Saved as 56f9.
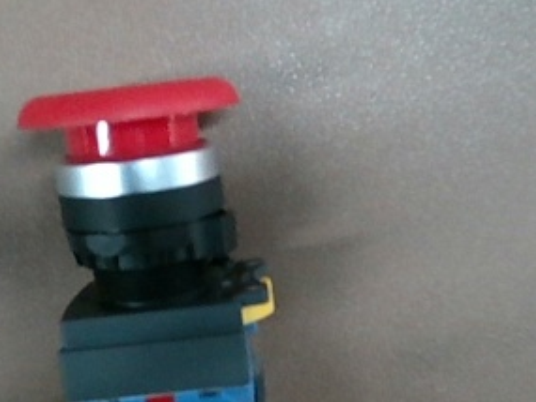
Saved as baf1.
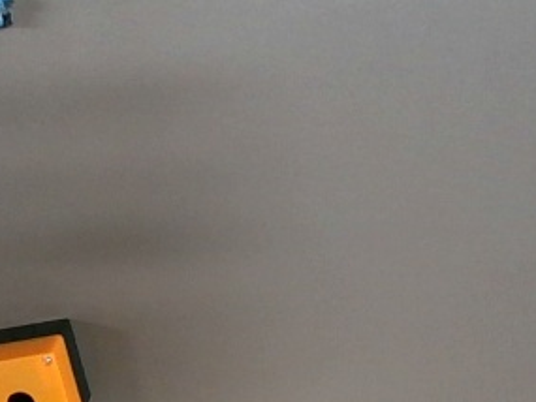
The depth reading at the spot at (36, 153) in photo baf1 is 55.4 cm.
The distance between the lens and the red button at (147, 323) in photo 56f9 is 12.9 cm.
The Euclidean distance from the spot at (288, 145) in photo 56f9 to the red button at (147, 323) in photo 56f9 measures 4.7 cm.
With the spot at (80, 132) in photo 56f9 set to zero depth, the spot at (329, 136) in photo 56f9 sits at 2.3 cm.
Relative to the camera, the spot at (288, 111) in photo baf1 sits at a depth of 55.7 cm.
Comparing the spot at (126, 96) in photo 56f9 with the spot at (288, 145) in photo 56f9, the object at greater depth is the spot at (288, 145) in photo 56f9.
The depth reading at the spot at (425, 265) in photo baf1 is 59.7 cm.
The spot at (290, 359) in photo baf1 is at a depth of 61.3 cm.
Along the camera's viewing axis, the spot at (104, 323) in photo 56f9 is 12.9 cm out.
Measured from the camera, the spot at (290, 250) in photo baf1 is 58.7 cm away.
